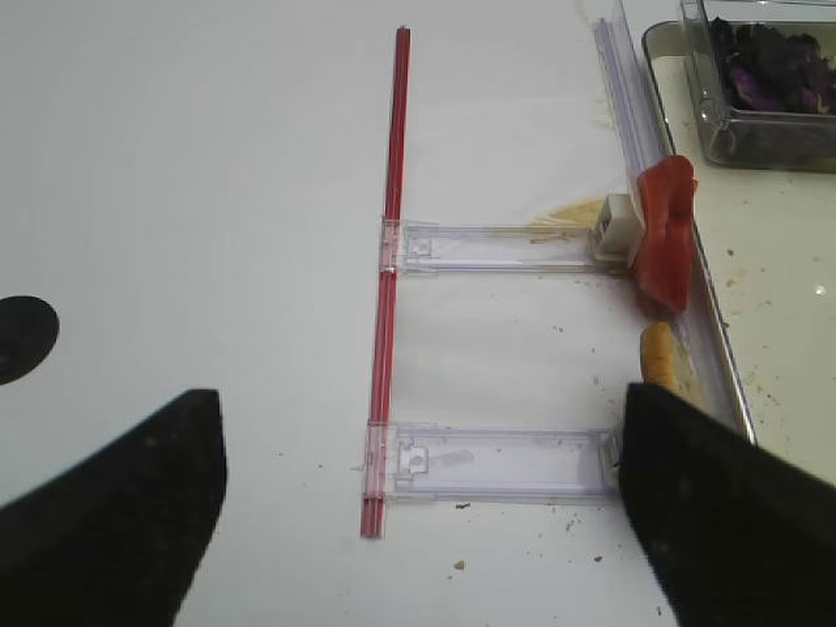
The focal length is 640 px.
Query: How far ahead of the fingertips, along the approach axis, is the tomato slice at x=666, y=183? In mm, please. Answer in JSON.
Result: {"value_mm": 253}
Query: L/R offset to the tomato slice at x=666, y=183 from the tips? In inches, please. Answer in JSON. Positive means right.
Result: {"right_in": 5.5}
